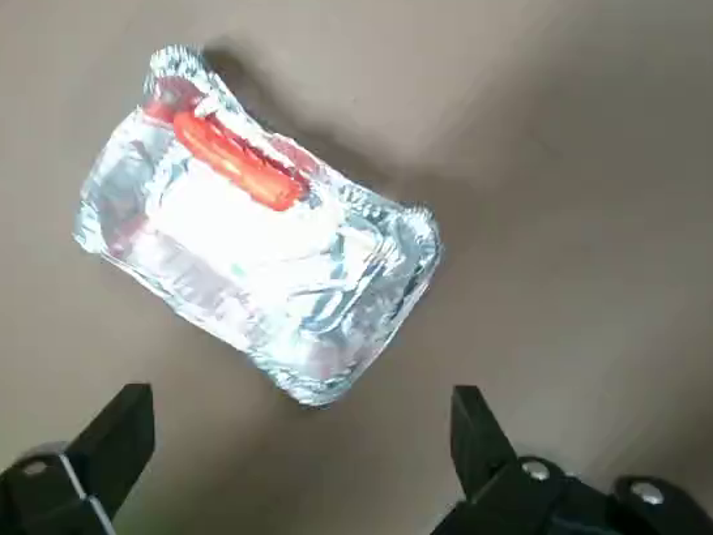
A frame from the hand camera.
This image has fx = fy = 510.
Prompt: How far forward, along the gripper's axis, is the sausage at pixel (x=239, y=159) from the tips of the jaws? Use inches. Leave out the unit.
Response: 7.5

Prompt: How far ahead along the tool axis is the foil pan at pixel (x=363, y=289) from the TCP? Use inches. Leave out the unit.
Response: 7.6

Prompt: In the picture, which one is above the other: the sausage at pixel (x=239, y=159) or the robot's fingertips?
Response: the sausage at pixel (x=239, y=159)

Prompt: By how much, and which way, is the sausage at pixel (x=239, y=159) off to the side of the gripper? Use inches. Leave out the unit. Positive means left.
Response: +2.2

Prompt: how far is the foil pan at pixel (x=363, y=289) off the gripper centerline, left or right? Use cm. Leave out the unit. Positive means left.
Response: -2.6

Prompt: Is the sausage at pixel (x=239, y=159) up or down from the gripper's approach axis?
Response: up

